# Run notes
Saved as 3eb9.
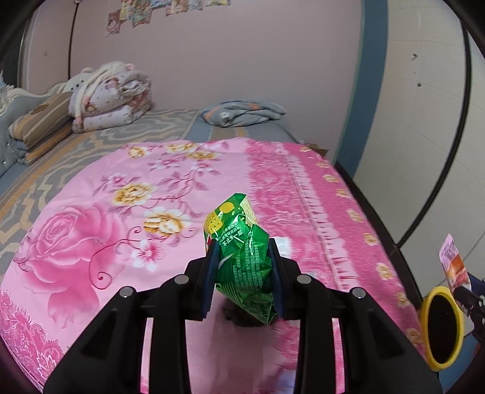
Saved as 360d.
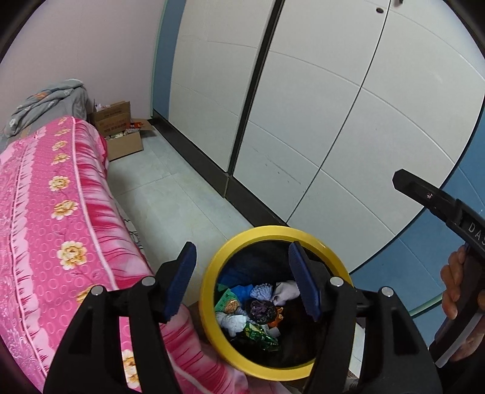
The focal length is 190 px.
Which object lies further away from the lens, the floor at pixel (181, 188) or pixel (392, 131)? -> The floor at pixel (181, 188).
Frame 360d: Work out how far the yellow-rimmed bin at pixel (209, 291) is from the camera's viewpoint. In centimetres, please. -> 22.8cm.
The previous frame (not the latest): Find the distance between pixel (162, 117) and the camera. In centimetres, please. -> 120.8cm.
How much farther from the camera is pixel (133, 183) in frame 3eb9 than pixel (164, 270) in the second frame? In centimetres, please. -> 35.2cm.
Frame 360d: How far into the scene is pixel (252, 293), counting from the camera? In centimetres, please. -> 43.2cm.
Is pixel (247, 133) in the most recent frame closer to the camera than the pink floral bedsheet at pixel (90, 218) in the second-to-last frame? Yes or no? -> No.
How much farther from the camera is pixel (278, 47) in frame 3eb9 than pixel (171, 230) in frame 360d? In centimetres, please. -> 25.3cm.
